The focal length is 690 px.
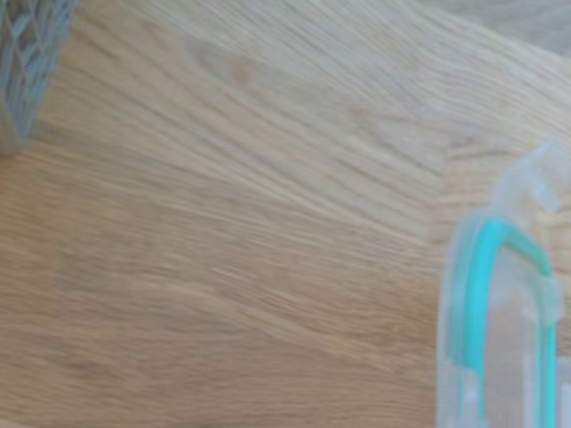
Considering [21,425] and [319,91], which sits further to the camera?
[319,91]

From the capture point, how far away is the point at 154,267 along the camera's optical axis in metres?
0.26

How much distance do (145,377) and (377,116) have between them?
5.38 inches

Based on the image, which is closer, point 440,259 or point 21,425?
point 21,425

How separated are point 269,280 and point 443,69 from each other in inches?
4.69

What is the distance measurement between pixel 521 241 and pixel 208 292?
0.13m

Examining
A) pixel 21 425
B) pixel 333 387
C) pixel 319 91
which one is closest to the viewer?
pixel 21 425

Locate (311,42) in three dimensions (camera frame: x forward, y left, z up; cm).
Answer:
(28.5, -1.1, 7.1)

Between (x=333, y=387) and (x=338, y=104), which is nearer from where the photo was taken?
(x=333, y=387)

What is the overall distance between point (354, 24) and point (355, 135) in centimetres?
4.8

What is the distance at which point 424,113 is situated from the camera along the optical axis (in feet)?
0.95

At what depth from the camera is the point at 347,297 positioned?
26.8 cm

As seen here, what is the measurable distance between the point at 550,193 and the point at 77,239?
7.62 inches

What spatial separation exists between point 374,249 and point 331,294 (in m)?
0.03

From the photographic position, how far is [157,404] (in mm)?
246

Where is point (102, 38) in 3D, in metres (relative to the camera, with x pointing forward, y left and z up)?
(0.266, 0.070, 0.067)

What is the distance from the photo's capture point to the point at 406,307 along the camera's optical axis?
27.3 centimetres

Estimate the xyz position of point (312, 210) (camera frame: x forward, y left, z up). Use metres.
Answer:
(0.272, -0.011, 0.001)

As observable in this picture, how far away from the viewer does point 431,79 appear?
0.29 meters

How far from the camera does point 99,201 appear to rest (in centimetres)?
25.5

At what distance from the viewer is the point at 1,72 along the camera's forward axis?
186 mm

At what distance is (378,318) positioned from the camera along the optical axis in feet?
0.88

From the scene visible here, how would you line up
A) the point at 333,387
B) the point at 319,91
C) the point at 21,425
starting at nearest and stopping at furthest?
the point at 21,425, the point at 333,387, the point at 319,91
